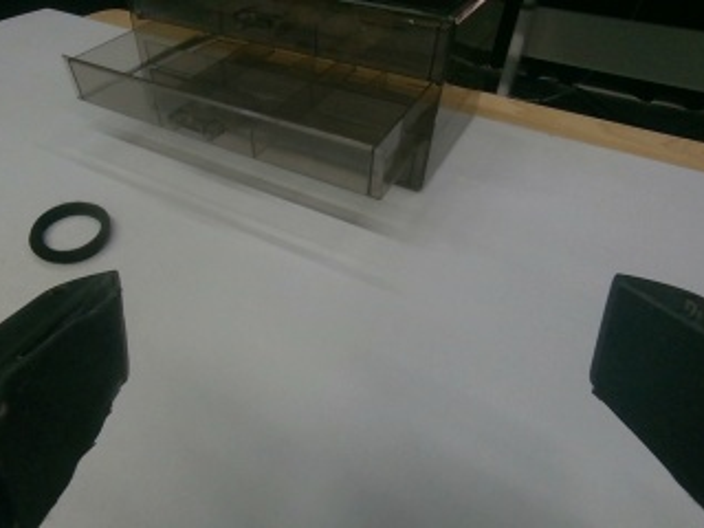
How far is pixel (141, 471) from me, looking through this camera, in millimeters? The camera is 172 mm from pixel (141, 471).
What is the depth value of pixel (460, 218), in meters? About 0.299 m from the camera.
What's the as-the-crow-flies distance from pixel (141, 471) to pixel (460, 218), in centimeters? They're about 21.9 cm apart.
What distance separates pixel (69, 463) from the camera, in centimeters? I'd estimate 6.5 cm.
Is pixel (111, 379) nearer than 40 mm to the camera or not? nope
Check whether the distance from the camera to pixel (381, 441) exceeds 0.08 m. yep
